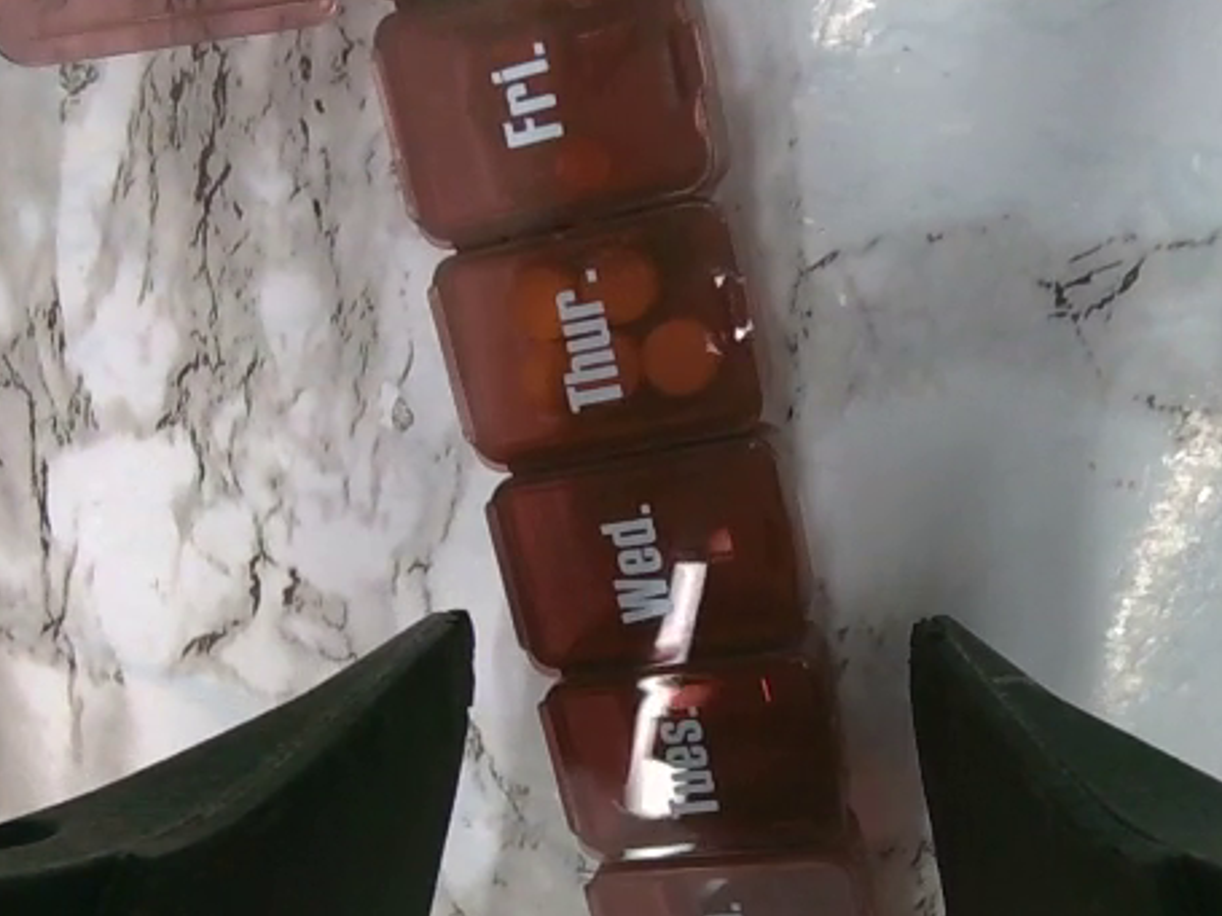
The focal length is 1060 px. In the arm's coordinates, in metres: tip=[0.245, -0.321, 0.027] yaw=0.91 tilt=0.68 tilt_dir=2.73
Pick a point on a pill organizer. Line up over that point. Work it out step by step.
Pill organizer: pixel (546, 81)
Going straight down, the gripper lands at: (690, 636)
Error right in the picture ≈ -0.012 m
Error up in the picture ≈ 0.072 m
Picture right, in the arm's axes = (cos(yaw), sin(yaw)) = (cos(0.91), sin(0.91)) = (0.614, 0.790)
Picture up, in the arm's axes = (-sin(yaw), cos(yaw)) = (-0.790, 0.614)
Move = error right * picture right + error up * picture up = -0.012 * (0.614, 0.790) + 0.072 * (-0.790, 0.614) = (-0.064, 0.035) m
Target = tip + move = (0.245, -0.321) + (-0.064, 0.035) = (0.181, -0.286) m
Length of the move = sqrt((-0.064)^2 + 0.035^2) = 0.073 m
Already lined up (within 0.02 m)? 0.073 >= 0.02, so no
